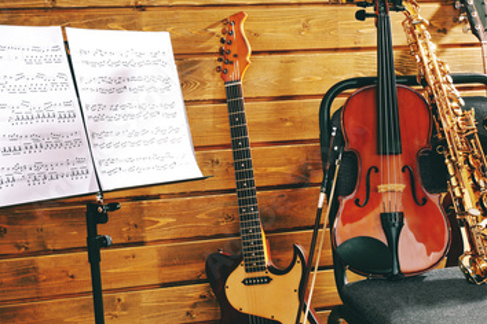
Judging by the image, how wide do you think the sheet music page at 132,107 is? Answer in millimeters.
200
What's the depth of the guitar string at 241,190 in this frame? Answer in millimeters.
1816
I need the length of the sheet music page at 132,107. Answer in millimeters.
322
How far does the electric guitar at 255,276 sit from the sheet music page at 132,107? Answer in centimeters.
50
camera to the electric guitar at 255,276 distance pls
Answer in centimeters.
181
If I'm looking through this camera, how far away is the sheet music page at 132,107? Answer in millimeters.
1560
